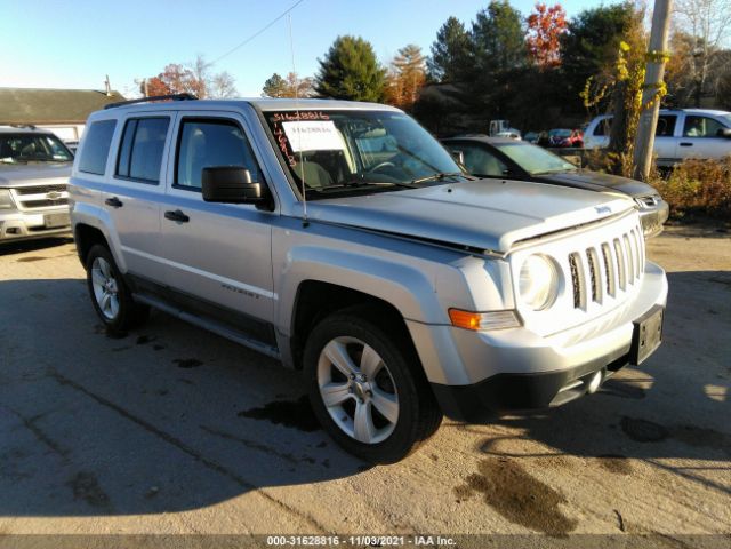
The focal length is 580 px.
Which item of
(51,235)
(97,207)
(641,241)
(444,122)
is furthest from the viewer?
(444,122)

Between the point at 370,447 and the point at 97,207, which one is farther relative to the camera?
the point at 97,207

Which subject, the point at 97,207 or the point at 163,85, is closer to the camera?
the point at 97,207

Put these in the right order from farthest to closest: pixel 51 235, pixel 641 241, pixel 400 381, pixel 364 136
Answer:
pixel 51 235, pixel 364 136, pixel 641 241, pixel 400 381

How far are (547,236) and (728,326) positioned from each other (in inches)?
128

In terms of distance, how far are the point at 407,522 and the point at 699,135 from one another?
546 inches

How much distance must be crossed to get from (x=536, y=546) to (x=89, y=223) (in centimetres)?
452

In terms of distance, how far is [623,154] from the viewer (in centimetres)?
1093

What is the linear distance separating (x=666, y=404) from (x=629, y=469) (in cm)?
85

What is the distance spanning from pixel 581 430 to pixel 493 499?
89 centimetres

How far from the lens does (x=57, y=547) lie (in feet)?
8.57

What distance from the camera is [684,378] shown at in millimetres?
4004

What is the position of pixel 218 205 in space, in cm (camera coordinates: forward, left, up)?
(371, 94, 44)

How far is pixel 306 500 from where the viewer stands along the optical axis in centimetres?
287

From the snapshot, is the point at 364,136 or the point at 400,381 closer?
the point at 400,381

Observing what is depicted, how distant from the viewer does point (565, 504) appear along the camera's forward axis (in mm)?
2762

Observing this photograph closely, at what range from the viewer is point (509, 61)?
186ft

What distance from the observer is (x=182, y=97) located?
4512 mm

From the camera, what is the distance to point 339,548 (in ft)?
8.36

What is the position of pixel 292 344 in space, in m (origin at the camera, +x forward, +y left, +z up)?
(3.40, 0.43, -0.41)

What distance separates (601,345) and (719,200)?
871 centimetres

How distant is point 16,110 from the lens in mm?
54938

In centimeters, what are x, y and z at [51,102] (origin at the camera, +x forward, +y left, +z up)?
(5797, 3151, 1728)
